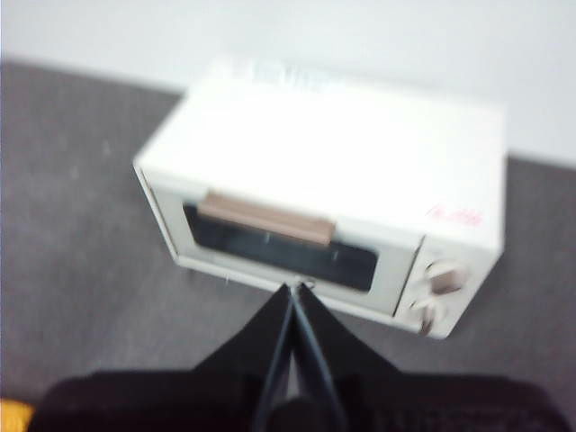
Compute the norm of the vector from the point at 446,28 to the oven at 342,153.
31.4 cm
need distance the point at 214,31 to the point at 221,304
47.2 cm
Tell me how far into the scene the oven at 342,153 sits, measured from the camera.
42.0 cm
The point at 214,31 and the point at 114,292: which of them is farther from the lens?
The point at 214,31
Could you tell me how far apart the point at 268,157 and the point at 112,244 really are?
31.7 cm
